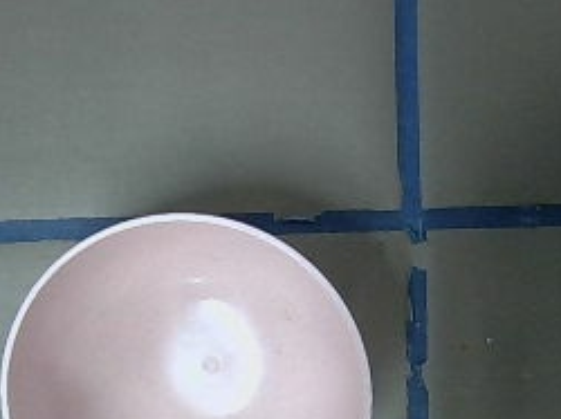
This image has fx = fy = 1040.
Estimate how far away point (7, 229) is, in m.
0.47
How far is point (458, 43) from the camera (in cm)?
45.1
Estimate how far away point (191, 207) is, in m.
0.47
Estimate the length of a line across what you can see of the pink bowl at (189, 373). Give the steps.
Real size ≈ 14.9 cm
Opposite edges: (1, 394), (371, 394)
Size in the image = 371 − 1 = 370 px
